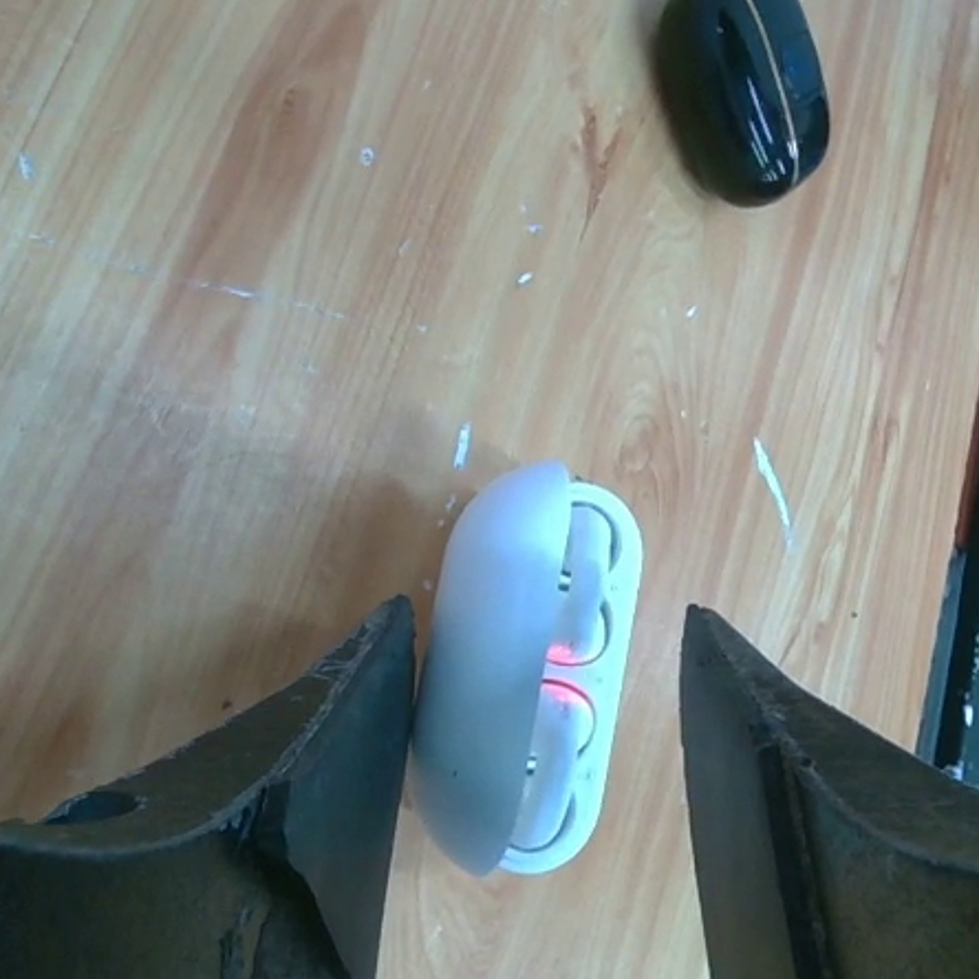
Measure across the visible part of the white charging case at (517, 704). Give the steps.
Actual size ≈ 6.4 cm
Edge pixels: (489, 870), (559, 463)
Size in pixels = √((559 − 489)² + (870 − 463)²) = 413 px
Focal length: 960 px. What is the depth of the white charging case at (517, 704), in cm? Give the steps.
Distance = focal length × actual size / size in pixels = 960 × 6.4 / 413 = 14.9 cm
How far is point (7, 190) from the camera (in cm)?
12.7
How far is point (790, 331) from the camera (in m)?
0.26
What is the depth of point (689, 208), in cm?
23.1
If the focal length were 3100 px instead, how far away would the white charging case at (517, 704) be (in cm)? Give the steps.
Distance = focal length × actual size / size in pixels = 3100 × 6.4 / 413 = 48.0 cm
